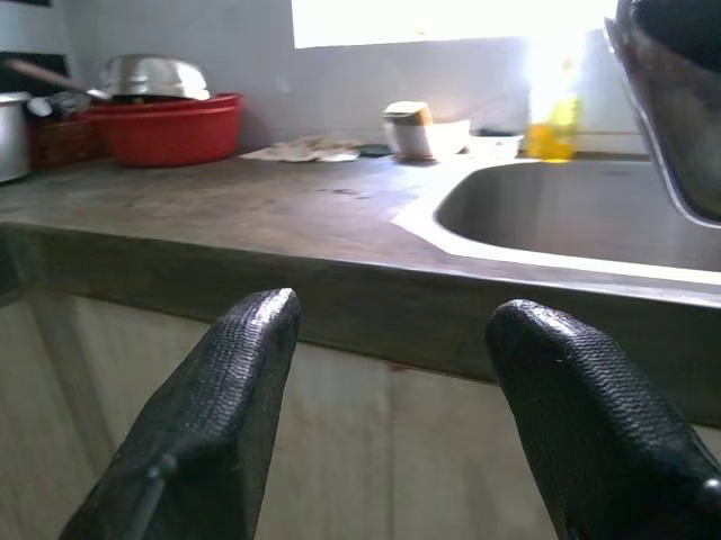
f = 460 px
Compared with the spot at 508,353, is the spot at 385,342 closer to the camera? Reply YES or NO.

NO

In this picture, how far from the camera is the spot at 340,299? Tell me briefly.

I'd say 35.6 centimeters.

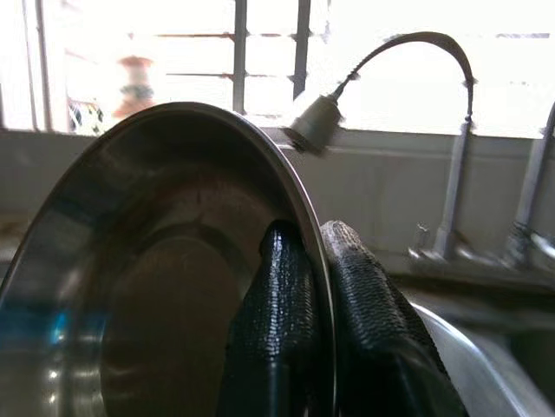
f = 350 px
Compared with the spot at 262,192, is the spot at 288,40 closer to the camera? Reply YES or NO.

NO

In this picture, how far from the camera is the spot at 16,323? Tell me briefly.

I'd say 16.3 centimeters.

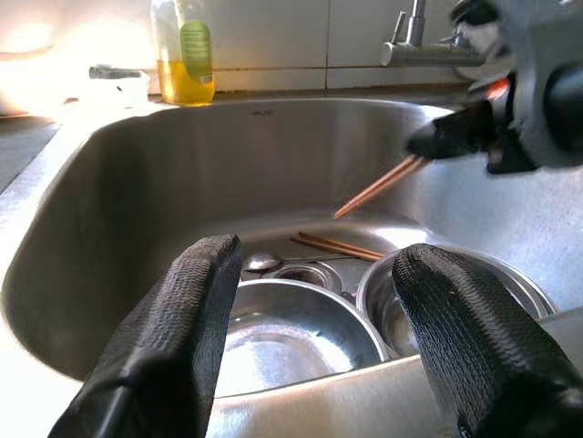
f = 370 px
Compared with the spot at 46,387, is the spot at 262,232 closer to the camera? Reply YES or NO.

NO

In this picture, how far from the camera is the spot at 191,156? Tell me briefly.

I'd say 48.4 centimeters.

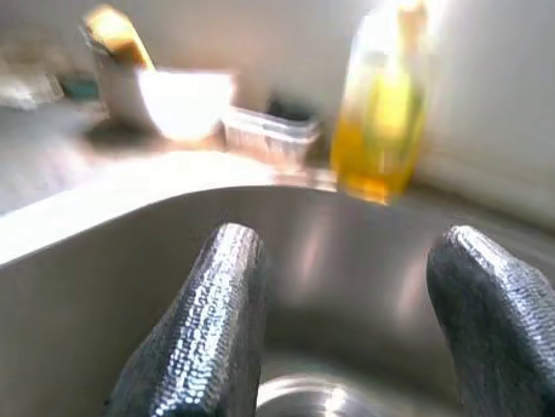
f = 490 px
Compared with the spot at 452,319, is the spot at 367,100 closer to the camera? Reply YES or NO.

NO

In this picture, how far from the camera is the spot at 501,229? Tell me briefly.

I'd say 38.0 centimeters.

